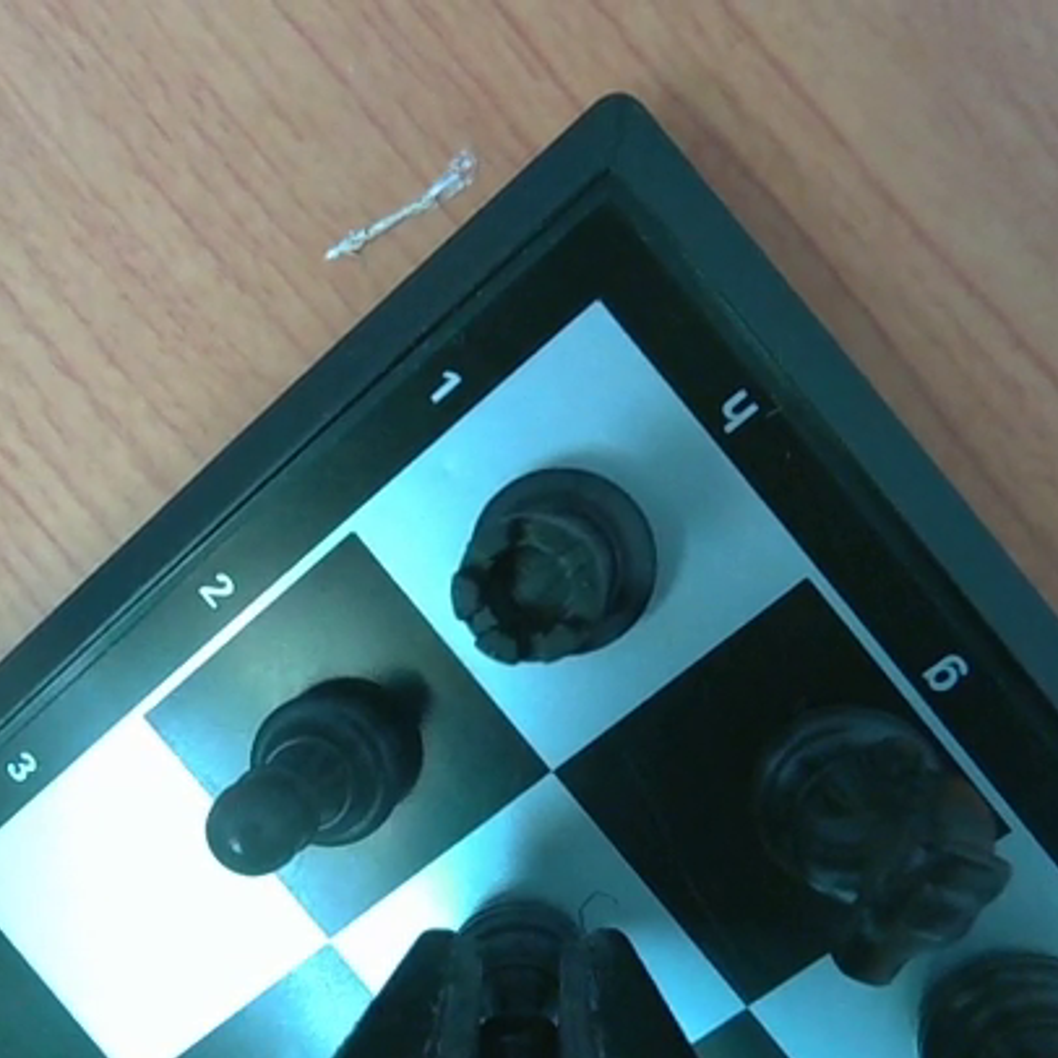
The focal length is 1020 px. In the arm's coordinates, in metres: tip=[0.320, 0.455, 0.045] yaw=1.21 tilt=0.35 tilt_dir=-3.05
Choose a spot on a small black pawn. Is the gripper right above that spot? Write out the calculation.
Small black pawn: pixel (517, 1043)
Where the gripper would land: (528, 985)
Gap right in the picture ≈ 0.001 m
Gap up in the picture ≈ 0.000 m
Picture right, in the arm's axes = (cos(yaw), sin(yaw)) = (cos(1.21), sin(1.21)) = (0.353, 0.936)
Picture up, in the arm's axes = (-sin(yaw), cos(yaw)) = (-0.936, 0.353)
Move = gap right × picture right + gap up × picture up = 0.001 × (0.353, 0.936) + 0.000 × (-0.936, 0.353) = (0.000, 0.001) m
New position = tip + move = (0.320, 0.455) + (0.000, 0.001) = (0.320, 0.456) m
Distance to move = √(0.000² + 0.001²) = 0.001 m
Lined up (within 0.02 m)? 0.001 < 0.02, so yes
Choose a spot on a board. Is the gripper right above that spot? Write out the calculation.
Board: pixel (74, 861)
Where the gripper would land: (528, 985)
Gap right in the picture ≈ -0.052 m
Gap up in the picture ≈ 0.005 m
Picture right, in the arm's axes = (cos(yaw), sin(yaw)) = (cos(1.21), sin(1.21)) = (0.353, 0.936)
Picture up, in the arm's axes = (-sin(yaw), cos(yaw)) = (-0.936, 0.353)
Move = gap right × picture right + gap up × picture up = -0.052 × (0.353, 0.936) + 0.005 × (-0.936, 0.353) = (-0.023, -0.047) m
New position = tip + move = (0.320, 0.455) + (-0.023, -0.047) = (0.297, 0.408) m
Distance to move = √((-0.023)² + (-0.047)²) = 0.052 m
Lined up (within 0.02 m)? 0.052 ≥ 0.02, so no
